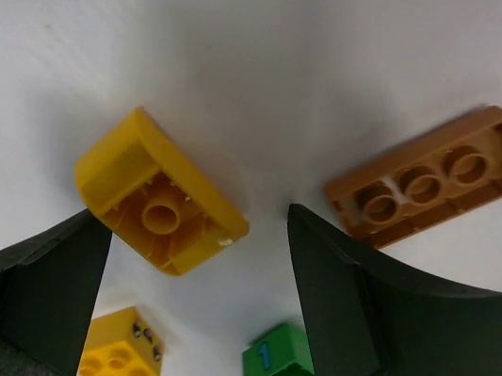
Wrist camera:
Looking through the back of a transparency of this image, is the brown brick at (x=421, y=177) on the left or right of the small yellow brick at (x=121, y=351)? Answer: left
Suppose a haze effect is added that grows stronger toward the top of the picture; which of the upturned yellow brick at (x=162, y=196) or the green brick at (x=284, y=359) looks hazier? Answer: the upturned yellow brick
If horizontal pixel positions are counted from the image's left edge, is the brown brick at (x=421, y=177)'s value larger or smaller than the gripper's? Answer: larger
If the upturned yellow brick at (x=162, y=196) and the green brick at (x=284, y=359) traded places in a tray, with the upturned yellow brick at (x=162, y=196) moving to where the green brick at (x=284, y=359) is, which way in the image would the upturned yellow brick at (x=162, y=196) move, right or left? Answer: right
